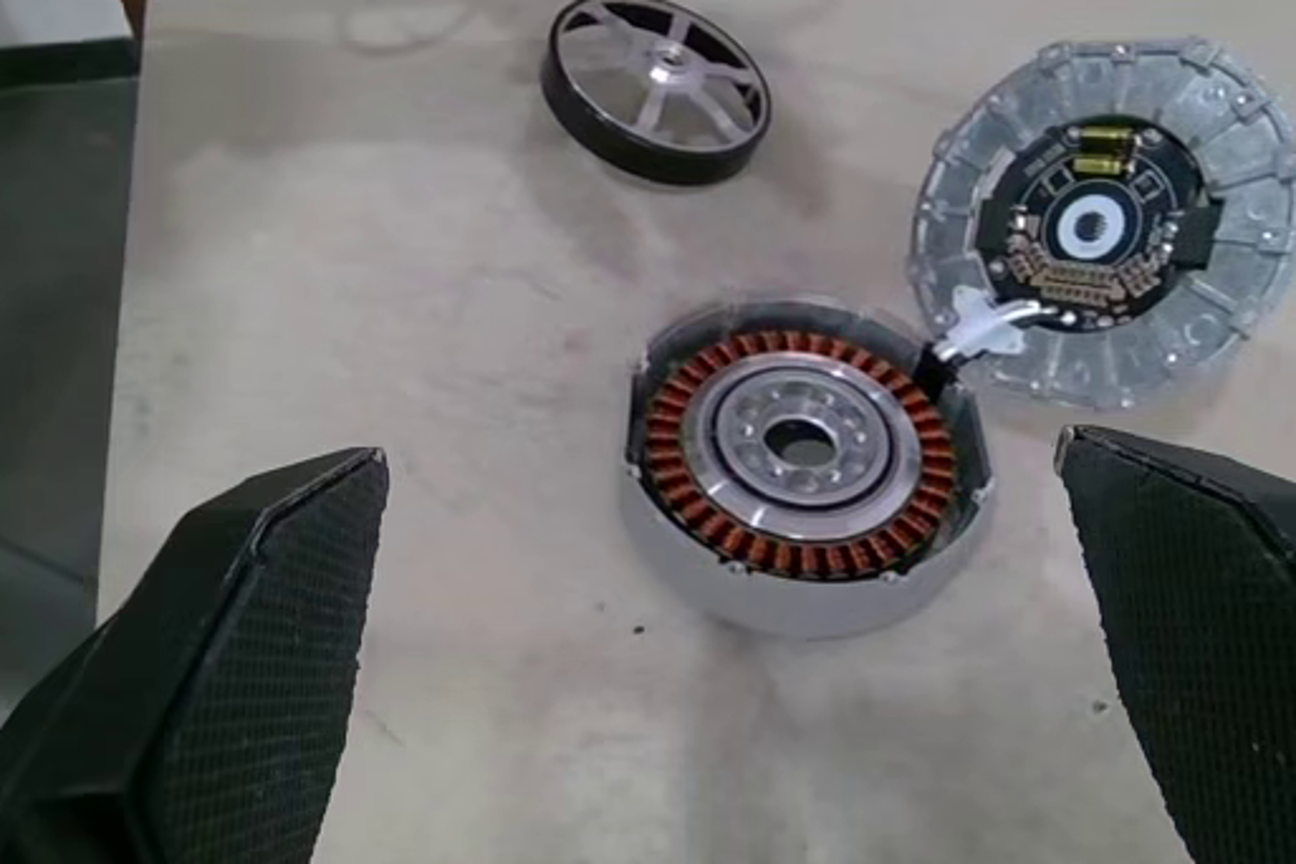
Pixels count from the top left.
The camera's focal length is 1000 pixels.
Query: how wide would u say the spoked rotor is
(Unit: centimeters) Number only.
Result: 8.1
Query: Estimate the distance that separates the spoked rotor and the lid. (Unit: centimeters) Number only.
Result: 16.3
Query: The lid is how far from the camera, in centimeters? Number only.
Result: 24.1
